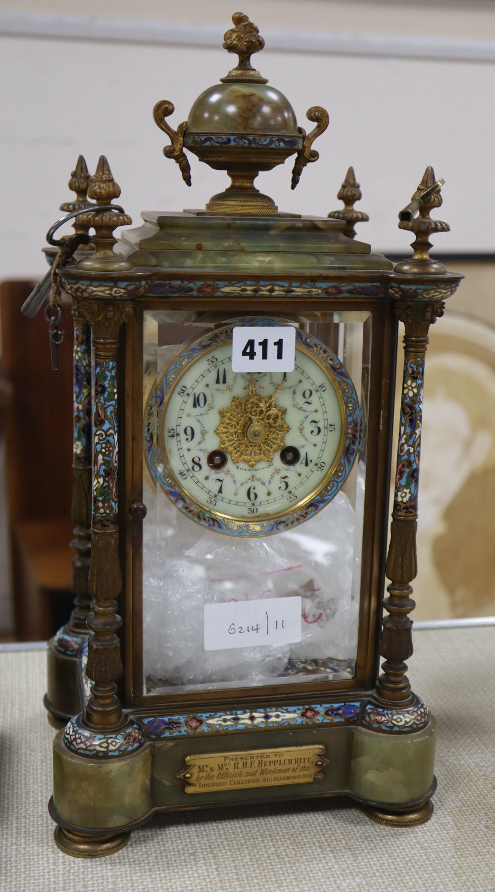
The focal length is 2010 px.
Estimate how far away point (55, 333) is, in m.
1.01
